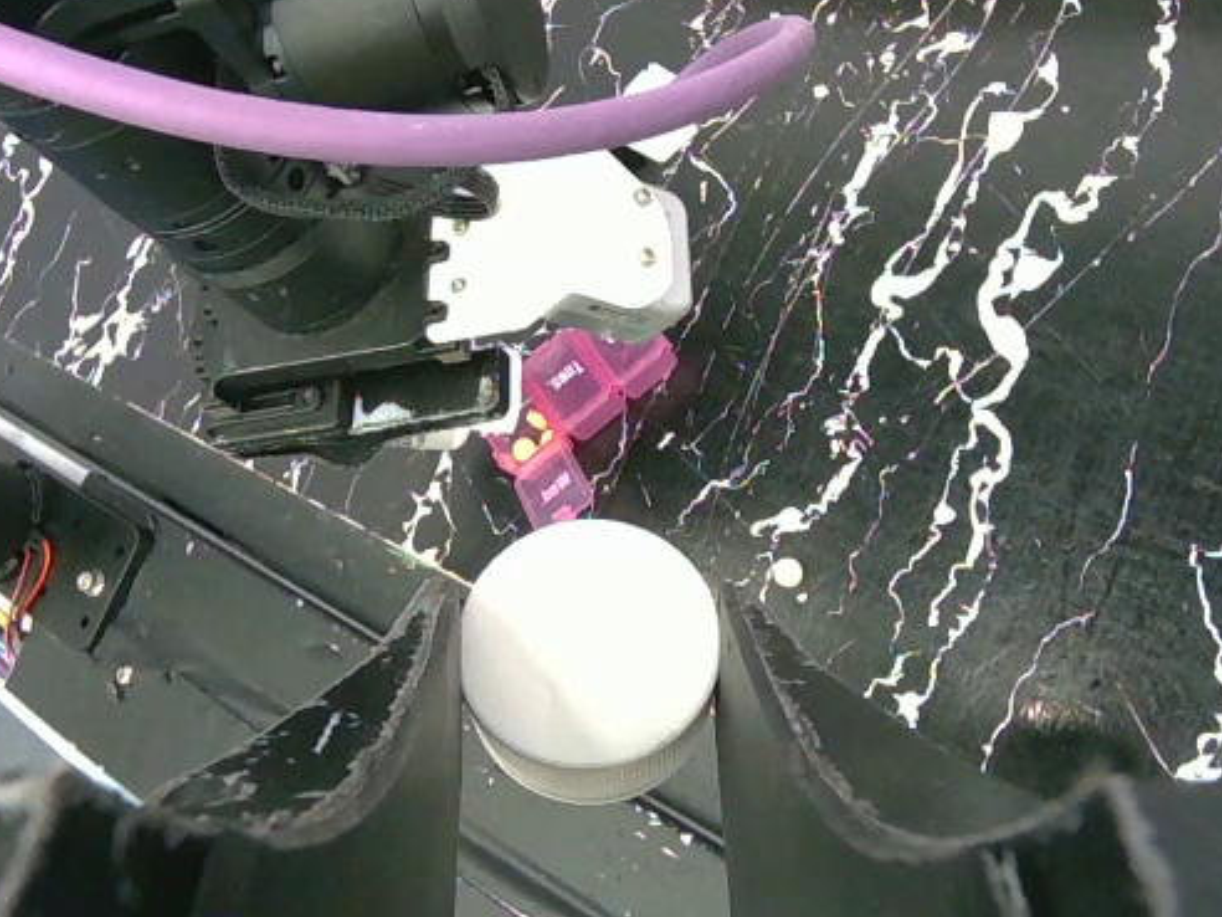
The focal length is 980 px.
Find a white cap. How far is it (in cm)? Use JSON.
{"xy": [592, 639], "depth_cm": 13.7}
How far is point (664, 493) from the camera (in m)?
0.398
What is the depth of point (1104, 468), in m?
0.334
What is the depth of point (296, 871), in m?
0.060
